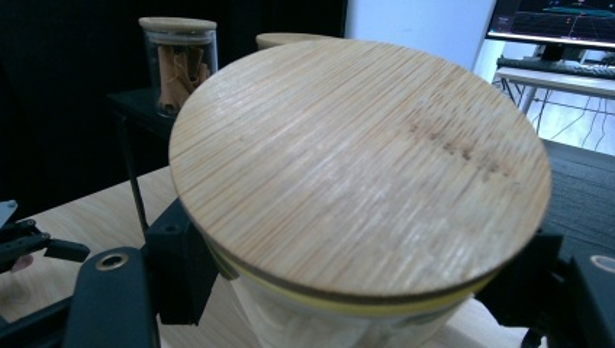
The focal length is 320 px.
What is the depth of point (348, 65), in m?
0.065
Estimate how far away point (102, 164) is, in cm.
125.5
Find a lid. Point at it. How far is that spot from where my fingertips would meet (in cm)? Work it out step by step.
Where the fingertips would meet: pixel (331, 197), depth ≈ 11.2 cm
Lid: pixel (361, 173), depth ≈ 4.5 cm
Ahead = object depth - fingertip depth = 4.5 - 11.2 = -6.7 cm
Right of the fingertips ≈ -0.1 cm
Down from the fingertips ≈ -0.8 cm
Distance = √(ahead² + right² + down²) = √((-6.7)² + (-0.1)² + (-0.8)²) = 6.7 cm
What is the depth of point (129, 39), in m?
1.164
